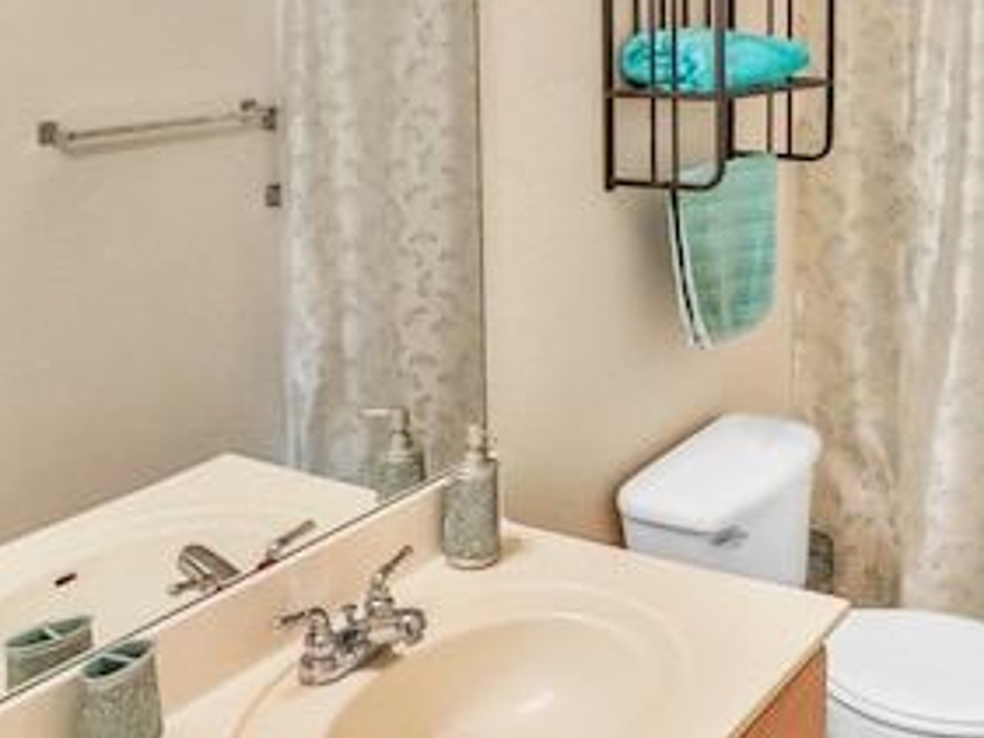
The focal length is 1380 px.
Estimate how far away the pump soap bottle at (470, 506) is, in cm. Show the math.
Endpoints: (471, 424), (471, 569)
Real size ≈ 18.2 cm
Size in the image = 569 − 424 = 145 px
Distance = focal length × real size / size in the image = 1380 × 18.2 / 145 = 173.2 cm
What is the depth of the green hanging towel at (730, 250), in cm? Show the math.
Endpoints: (728, 160), (728, 341)
Real size ≈ 29.8 cm
Size in the image = 341 − 160 = 181 px
Distance = focal length × real size / size in the image = 1380 × 29.8 / 181 = 227.2 cm
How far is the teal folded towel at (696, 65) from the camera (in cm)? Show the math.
Endpoints: (618, 60), (813, 60)
Real size ≈ 29.2 cm
Size in the image = 813 − 618 = 195 px
Distance = focal length × real size / size in the image = 1380 × 29.2 / 195 = 206.6 cm
